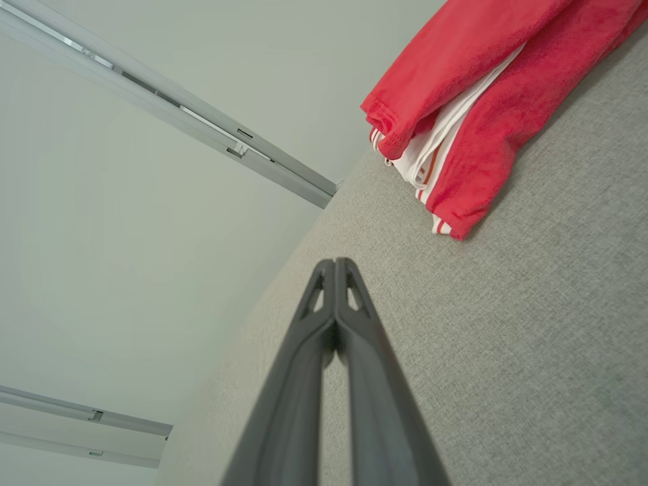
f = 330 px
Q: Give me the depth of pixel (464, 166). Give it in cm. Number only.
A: 21
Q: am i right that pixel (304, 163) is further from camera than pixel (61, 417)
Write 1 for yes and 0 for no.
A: 0
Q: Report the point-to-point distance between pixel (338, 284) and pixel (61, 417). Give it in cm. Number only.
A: 127
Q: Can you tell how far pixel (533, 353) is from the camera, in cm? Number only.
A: 16
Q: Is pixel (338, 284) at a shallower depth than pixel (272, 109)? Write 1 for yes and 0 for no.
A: 1
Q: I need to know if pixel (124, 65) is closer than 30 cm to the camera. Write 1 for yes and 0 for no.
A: 0
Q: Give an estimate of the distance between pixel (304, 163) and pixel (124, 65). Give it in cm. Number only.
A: 39
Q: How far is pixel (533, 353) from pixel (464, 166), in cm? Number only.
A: 11
